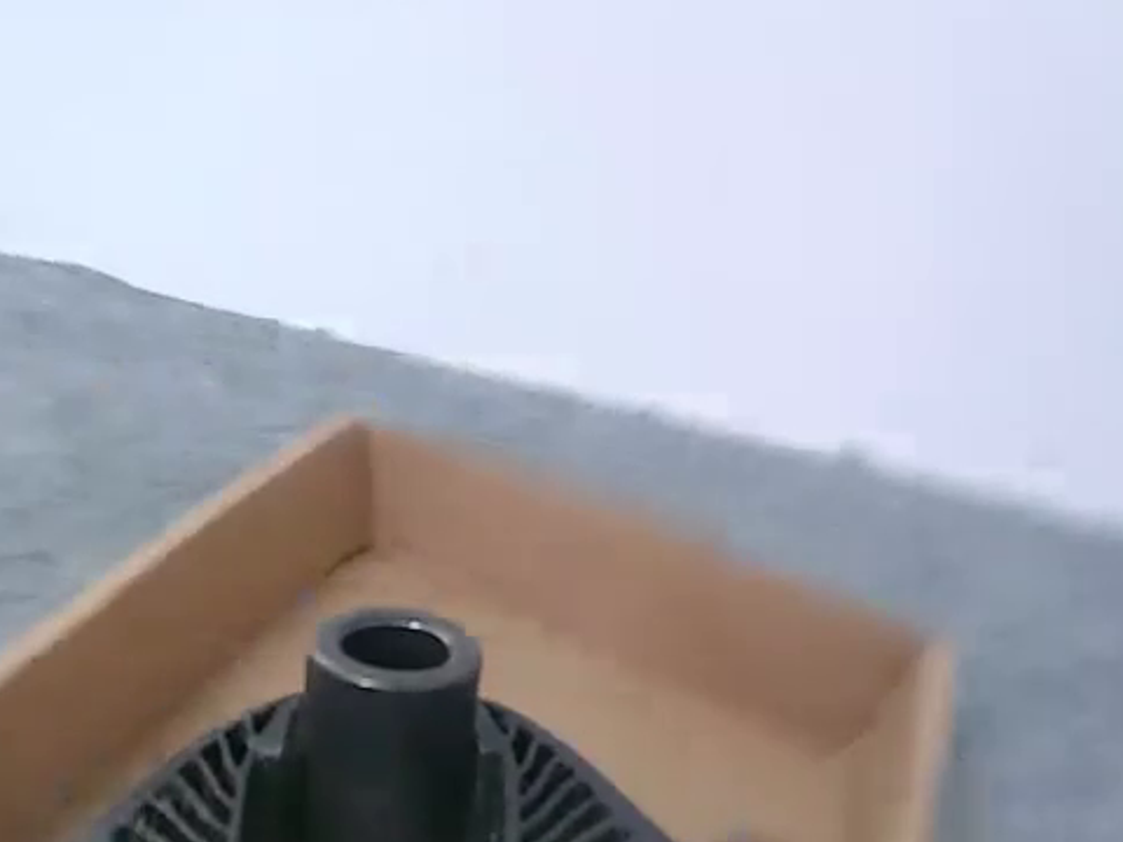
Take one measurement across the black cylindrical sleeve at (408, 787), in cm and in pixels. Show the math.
Physical size ≈ 1.9 cm
Endpoints: (292, 784), (475, 789)
Size in pixels = √((475 - 292)² + (789 - 784)²) = 183 px
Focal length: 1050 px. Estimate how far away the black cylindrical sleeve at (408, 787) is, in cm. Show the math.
Depth = focal length × physical size / size in pixels = 1050 × 1.9 / 183 = 10.9 cm
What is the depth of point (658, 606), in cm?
25.9
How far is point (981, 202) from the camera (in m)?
0.32
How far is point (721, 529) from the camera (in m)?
0.33
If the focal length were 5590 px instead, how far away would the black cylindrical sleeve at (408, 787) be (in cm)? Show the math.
Depth = focal length × physical size / size in pixels = 5590 × 1.9 / 183 = 58.0 cm
